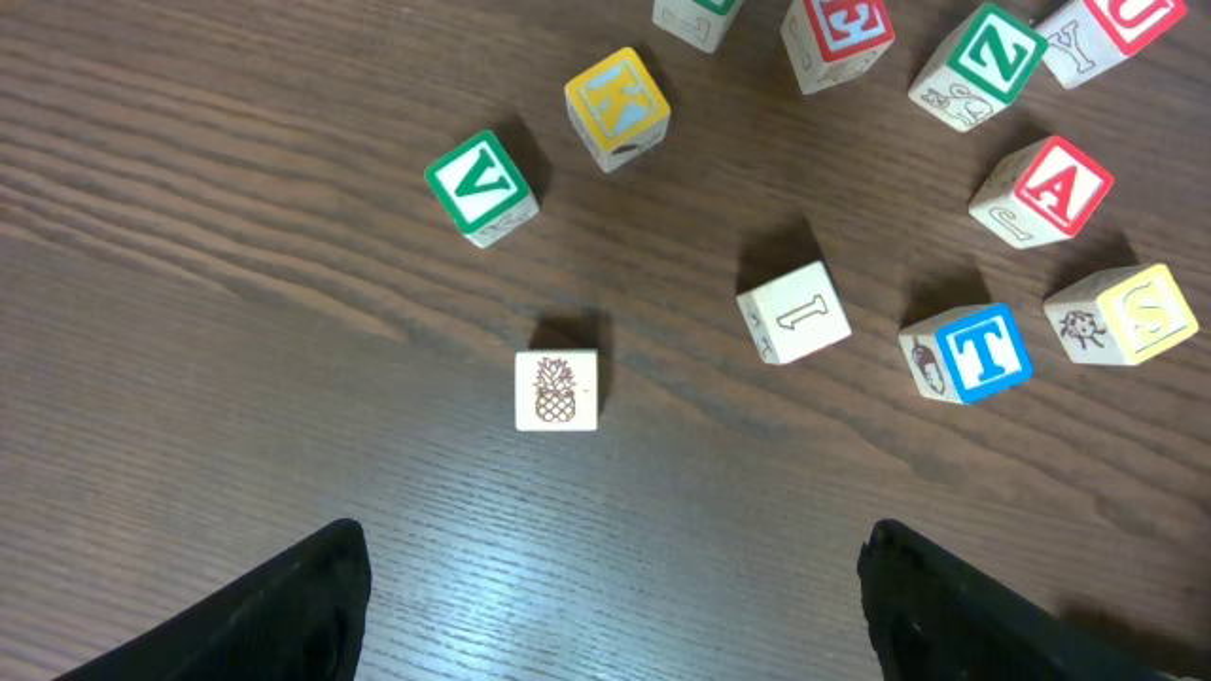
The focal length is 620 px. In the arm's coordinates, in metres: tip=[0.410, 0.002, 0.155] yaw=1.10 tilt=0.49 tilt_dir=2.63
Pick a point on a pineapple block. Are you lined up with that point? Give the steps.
Pineapple block: pixel (553, 371)
Spot straight below the gripper: (597, 434)
Offset right in the image: about -0.017 m
Offset up in the image: about 0.026 m
Image right, in the arm's axes = (cos(yaw), sin(yaw)) = (cos(1.10), sin(1.10)) = (0.454, 0.891)
Image up, in the arm's axes = (-sin(yaw), cos(yaw)) = (-0.891, 0.454)
Move = offset right * image right + offset up * image up = -0.017 * (0.454, 0.891) + 0.026 * (-0.891, 0.454) = (-0.031, -0.003) m
Goal = tip + move = (0.410, 0.002) + (-0.031, -0.003) = (0.379, -0.001) m
Distance to move = sqrt((-0.031)^2 + (-0.003)^2) = 0.031 m
Lined up (within 0.02 m)? 0.031 >= 0.02, so no
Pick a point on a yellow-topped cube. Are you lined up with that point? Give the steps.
Yellow-topped cube: pixel (619, 112)
Spot straight below the gripper: (597, 434)
Offset right in the image: about 0.007 m
Offset up in the image: about 0.123 m
Image right, in the arm's axes = (cos(yaw), sin(yaw)) = (cos(1.10), sin(1.10)) = (0.454, 0.891)
Image up, in the arm's axes = (-sin(yaw), cos(yaw)) = (-0.891, 0.454)
Move = offset right * image right + offset up * image up = 0.007 * (0.454, 0.891) + 0.123 * (-0.891, 0.454) = (-0.106, 0.062) m
Goal = tip + move = (0.410, 0.002) + (-0.106, 0.062) = (0.304, 0.064) m
Distance to move = sqrt((-0.106)^2 + 0.062^2) = 0.123 m
Lined up (within 0.02 m)? 0.123 >= 0.02, so no
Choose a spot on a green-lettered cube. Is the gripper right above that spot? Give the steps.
Green-lettered cube: pixel (477, 182)
Spot straight below the gripper: (597, 434)
Offset right in the image: about -0.046 m
Offset up in the image: about 0.097 m
Image right, in the arm's axes = (cos(yaw), sin(yaw)) = (cos(1.10), sin(1.10)) = (0.454, 0.891)
Image up, in the arm's axes = (-sin(yaw), cos(yaw)) = (-0.891, 0.454)
Move = offset right * image right + offset up * image up = -0.046 * (0.454, 0.891) + 0.097 * (-0.891, 0.454) = (-0.107, 0.003) m
Goal = tip + move = (0.410, 0.002) + (-0.107, 0.003) = (0.303, 0.005) m
Distance to move = sqrt((-0.107)^2 + 0.003^2) = 0.107 m
Lined up (within 0.02 m)? 0.107 >= 0.02, so no
